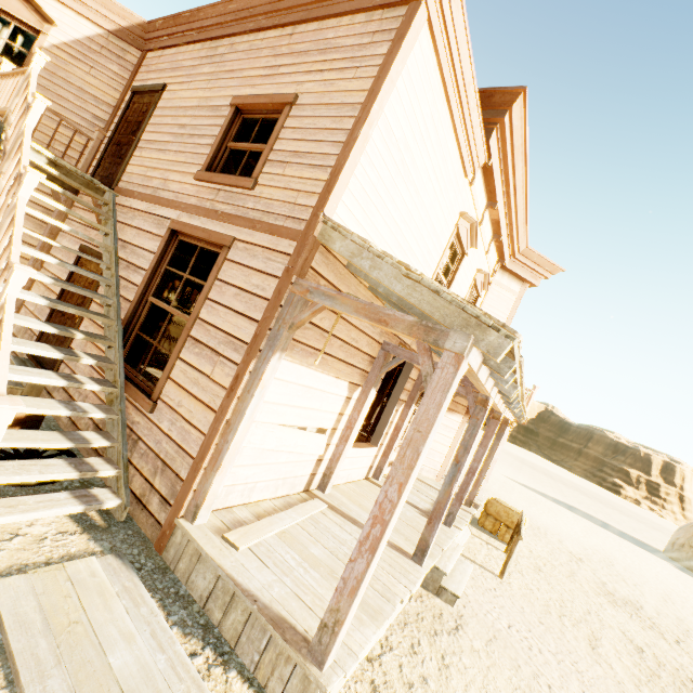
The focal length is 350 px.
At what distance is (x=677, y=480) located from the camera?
78.6 m

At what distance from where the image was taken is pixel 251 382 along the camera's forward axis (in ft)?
12.1

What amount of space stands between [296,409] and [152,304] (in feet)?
8.70

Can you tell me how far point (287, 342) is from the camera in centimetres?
376

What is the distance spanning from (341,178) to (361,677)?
4.96 meters

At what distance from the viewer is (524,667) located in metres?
4.49

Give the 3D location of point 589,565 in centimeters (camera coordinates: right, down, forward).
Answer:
(757, 683, 1080)

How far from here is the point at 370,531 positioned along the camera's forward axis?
2.72 metres

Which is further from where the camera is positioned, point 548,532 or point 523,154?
point 548,532

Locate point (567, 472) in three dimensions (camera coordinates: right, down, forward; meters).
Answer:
(50.29, 28.65, 78.69)

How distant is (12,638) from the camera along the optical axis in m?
2.29

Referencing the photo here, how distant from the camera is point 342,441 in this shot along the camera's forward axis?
5.93 m

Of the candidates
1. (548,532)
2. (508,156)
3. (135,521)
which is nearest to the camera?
(135,521)

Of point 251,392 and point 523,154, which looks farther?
point 523,154

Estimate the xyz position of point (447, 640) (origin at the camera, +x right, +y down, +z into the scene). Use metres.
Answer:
(1.26, 3.67, 4.32)

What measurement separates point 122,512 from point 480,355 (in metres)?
4.13

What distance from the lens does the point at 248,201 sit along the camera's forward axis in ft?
14.4

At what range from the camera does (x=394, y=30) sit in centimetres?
393

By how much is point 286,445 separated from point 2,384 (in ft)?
9.52

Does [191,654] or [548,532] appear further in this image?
[548,532]

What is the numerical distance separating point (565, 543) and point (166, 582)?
1396cm

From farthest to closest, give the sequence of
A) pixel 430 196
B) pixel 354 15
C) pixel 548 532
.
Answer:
pixel 548 532
pixel 430 196
pixel 354 15

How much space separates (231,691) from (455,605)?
3.77 m
